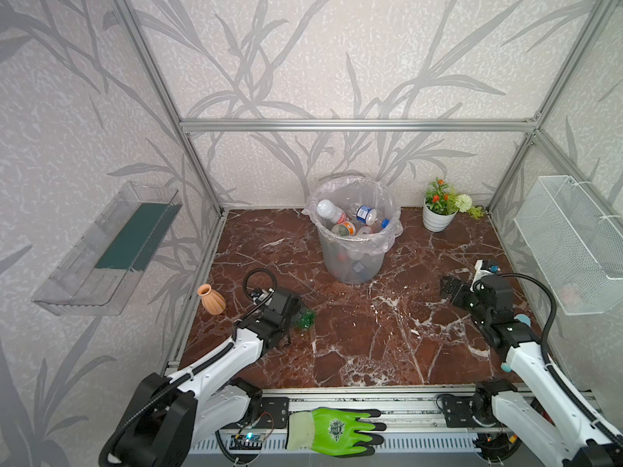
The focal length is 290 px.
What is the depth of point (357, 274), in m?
0.954
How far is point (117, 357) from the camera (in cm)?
72.6
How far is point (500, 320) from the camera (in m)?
0.625
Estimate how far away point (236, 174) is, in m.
1.132
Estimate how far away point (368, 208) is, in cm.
94.2
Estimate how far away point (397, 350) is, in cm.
85.7
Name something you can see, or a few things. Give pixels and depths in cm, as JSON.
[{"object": "green bottle yellow cap", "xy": [309, 319], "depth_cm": 87.6}, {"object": "white bottle red cap", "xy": [326, 208], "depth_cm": 87.2}, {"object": "green work glove", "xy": [324, 431], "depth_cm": 71.4}, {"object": "clear plastic bin liner", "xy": [342, 192], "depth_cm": 93.6}, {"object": "grey mesh waste bin", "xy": [351, 265], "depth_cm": 91.8}, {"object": "terracotta ribbed vase", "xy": [214, 302], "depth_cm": 87.5}]
